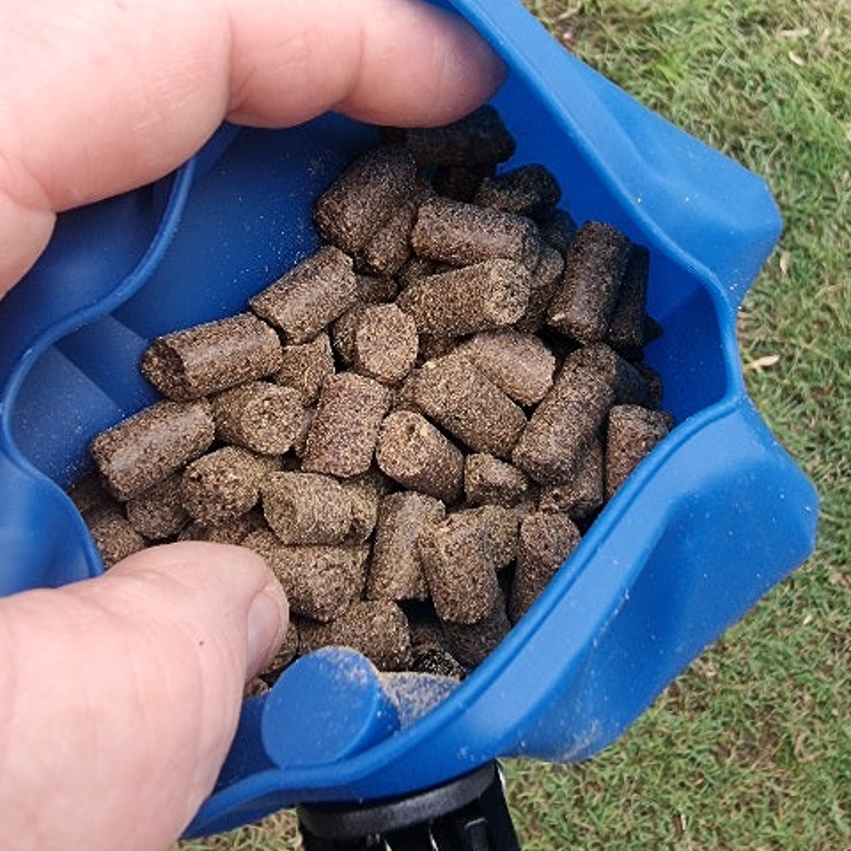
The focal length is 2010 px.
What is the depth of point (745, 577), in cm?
25.3
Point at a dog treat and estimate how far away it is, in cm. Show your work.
Position in the image: (568, 415)
Endpoints: (532, 479), (608, 348)
Apparent size = √((608 − 532)² + (479 − 348)²) = 151 px
Real size ≈ 2.0 cm
Distance from the camera = focal length × real size / apparent size = 2010 × 2.0 / 151 = 26.6 cm
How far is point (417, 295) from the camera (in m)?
0.279
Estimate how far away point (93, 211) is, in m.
0.248
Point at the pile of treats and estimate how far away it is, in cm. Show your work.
Position in the image: (405, 405)
Endpoints: (107, 559), (612, 229)
Apparent size = √((612 − 107)² + (559 − 229)²) = 603 px
Real size ≈ 8.1 cm
Distance from the camera = focal length × real size / apparent size = 2010 × 8.1 / 603 = 27.0 cm
